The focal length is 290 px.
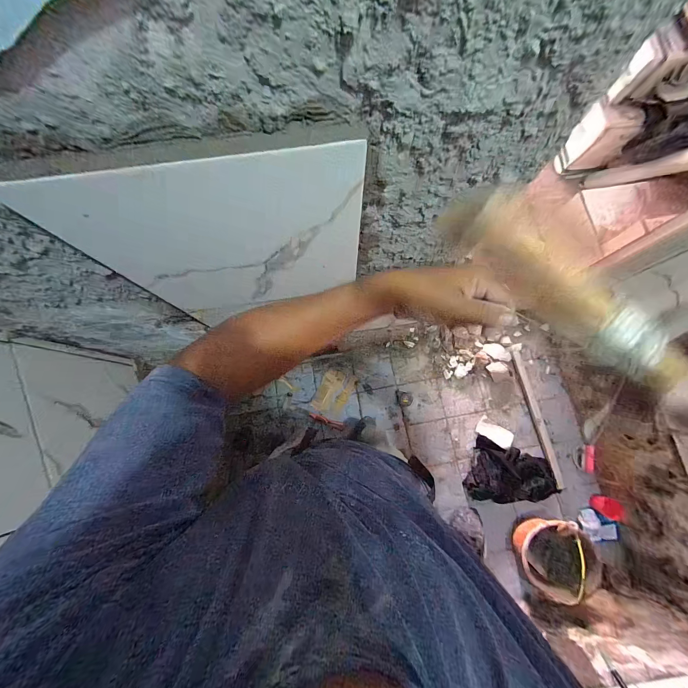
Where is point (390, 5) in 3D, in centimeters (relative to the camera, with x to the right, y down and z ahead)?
(3.6, -26.3, 22.8)

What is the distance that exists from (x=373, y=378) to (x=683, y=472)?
46.40 inches

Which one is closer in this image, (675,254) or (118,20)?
(118,20)

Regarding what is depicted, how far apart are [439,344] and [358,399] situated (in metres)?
0.50

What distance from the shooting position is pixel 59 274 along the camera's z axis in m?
0.51

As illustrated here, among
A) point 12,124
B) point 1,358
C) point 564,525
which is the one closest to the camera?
point 12,124

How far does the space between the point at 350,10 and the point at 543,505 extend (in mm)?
1781

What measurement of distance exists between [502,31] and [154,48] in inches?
11.45

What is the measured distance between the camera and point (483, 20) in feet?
0.80

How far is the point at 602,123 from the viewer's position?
56.39 inches

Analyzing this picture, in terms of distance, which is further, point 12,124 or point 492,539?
point 492,539

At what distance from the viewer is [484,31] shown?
0.25m

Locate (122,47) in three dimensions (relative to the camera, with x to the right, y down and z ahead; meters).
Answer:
(-0.173, -0.231, 0.229)

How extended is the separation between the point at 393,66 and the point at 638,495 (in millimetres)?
1735

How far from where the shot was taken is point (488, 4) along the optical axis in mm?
234

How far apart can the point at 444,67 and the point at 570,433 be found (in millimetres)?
1661

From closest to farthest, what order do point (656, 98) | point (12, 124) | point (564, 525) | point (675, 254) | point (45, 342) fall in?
1. point (12, 124)
2. point (45, 342)
3. point (675, 254)
4. point (564, 525)
5. point (656, 98)

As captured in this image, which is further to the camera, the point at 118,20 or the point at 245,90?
the point at 245,90

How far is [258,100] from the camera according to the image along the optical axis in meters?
0.28

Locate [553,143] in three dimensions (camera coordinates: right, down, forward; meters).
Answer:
(0.272, -0.261, 0.381)

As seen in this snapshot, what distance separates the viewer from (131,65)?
24.1cm

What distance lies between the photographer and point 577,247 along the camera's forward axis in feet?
4.84

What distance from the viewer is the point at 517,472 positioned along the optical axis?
54.23 inches
